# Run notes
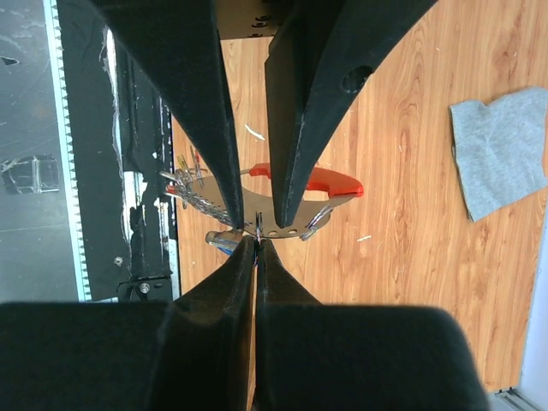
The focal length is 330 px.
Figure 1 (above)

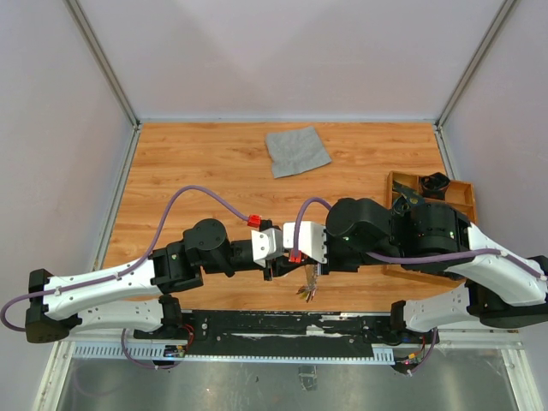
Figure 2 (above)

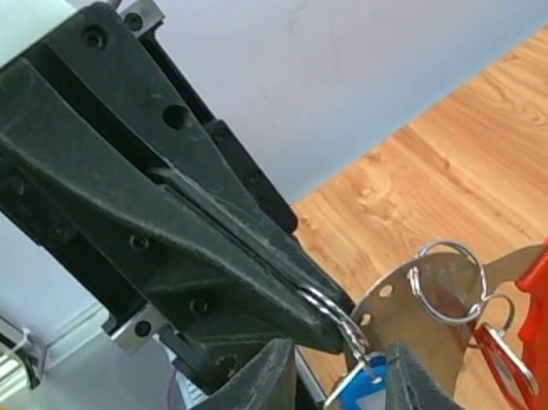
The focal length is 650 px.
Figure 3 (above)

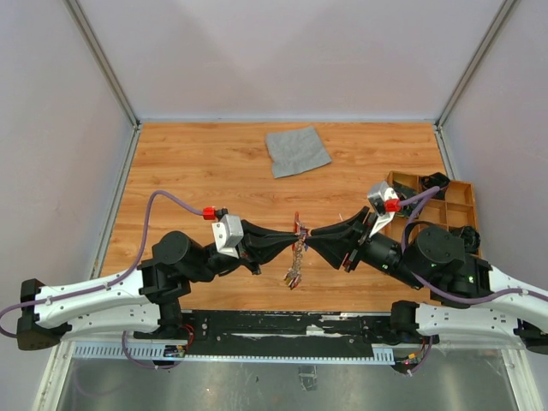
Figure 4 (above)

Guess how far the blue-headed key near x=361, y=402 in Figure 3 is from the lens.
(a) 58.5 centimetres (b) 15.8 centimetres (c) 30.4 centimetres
(b)
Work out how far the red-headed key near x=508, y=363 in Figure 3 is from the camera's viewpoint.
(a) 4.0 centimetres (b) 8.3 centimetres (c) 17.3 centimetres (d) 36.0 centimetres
(c)
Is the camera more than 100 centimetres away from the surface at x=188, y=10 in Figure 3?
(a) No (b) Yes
(a)
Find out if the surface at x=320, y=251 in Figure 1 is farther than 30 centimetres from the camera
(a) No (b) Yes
(b)
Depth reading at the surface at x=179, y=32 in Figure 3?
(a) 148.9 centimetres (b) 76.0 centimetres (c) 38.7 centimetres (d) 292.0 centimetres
(b)
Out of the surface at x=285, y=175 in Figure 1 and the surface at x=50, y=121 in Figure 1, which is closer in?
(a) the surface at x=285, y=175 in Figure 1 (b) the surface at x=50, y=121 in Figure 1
(a)
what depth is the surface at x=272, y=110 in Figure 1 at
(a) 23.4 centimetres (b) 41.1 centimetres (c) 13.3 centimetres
(c)
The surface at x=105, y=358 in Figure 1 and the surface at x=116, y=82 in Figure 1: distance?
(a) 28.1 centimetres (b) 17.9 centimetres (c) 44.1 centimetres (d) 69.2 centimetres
(c)
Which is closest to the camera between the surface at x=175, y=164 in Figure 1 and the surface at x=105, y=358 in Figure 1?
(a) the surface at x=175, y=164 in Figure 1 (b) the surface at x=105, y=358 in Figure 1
(b)
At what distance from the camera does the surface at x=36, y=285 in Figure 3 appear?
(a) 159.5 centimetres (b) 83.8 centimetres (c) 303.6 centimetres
(b)
